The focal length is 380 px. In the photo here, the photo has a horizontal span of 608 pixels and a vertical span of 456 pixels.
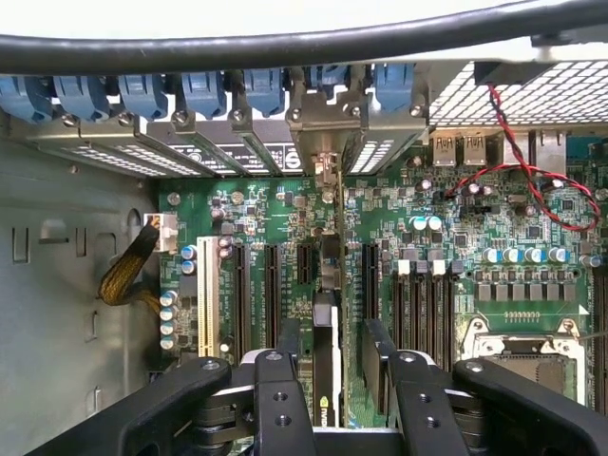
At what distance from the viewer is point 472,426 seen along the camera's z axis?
9.8cm

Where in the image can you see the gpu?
[327, 361]

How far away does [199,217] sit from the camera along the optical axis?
0.799ft

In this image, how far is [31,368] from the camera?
147 millimetres

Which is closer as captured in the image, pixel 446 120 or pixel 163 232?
pixel 446 120

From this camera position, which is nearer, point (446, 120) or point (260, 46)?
point (260, 46)

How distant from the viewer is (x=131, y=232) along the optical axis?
226mm

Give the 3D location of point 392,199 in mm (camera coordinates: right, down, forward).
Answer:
(57, -21, 237)

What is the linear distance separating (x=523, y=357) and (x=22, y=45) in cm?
27.7

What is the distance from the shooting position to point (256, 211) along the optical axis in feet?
0.793

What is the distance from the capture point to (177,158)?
0.591ft

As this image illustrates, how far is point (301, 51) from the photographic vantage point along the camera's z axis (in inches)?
3.38

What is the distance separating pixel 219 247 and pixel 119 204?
0.207 feet

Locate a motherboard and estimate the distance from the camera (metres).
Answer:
(456, 247), 0.235 metres

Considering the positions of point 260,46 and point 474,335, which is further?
point 474,335

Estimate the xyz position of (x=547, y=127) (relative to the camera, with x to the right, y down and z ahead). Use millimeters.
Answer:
(131, -56, 198)

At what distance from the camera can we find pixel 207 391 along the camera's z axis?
0.096 m

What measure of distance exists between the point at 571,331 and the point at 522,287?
4.5 centimetres

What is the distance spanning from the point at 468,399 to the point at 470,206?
0.503 ft
